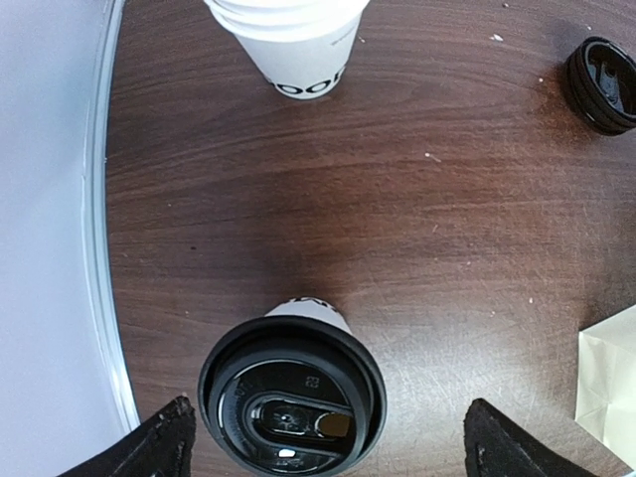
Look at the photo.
### What distance is pixel 598,192 from the camera at?
roughly 242 mm

### I'd like the distance from the camera to pixel 260,126.
roughly 246 mm

### Could you tell me how far apart pixel 598,192 and pixel 448,185 really are?
roughly 163 mm

